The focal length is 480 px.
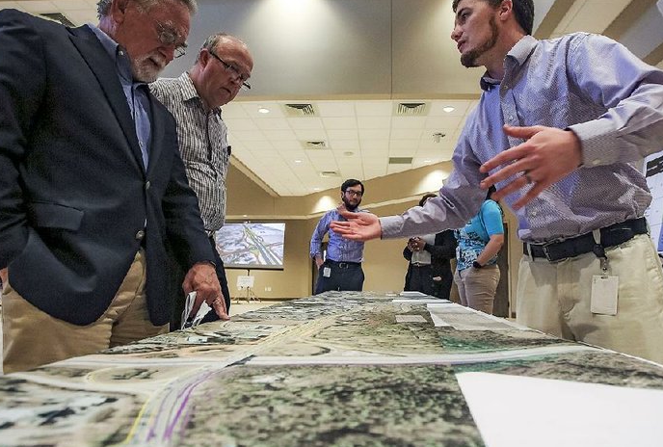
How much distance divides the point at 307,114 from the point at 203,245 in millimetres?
4662

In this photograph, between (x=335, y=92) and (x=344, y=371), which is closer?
(x=344, y=371)

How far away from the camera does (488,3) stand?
1.38 metres

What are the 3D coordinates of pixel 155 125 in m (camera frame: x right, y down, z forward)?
(-0.45, -0.25, 1.23)

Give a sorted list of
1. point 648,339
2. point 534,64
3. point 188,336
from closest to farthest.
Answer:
point 188,336 → point 648,339 → point 534,64

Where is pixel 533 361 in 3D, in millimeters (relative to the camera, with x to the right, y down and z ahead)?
(224, 154, 545)

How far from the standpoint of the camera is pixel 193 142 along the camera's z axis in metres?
1.69

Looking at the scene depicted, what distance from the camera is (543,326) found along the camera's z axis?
4.04ft

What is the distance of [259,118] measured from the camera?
592 centimetres

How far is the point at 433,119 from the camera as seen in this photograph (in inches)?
240

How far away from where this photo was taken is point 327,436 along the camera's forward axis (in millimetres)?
292

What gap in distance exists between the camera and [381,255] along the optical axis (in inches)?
423

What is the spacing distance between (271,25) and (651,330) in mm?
4018

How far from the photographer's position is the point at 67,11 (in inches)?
186

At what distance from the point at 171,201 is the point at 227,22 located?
3.54m

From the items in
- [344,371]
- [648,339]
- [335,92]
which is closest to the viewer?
[344,371]

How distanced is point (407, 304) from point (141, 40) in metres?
1.06

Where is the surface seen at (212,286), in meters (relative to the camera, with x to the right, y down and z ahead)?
(-0.30, 0.16, 1.22)

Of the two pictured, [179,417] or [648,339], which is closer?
[179,417]

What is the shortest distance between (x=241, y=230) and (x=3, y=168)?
11479mm

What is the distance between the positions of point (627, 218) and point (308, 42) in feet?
12.1

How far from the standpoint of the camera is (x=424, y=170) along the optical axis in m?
9.05

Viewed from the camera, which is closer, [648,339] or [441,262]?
[648,339]
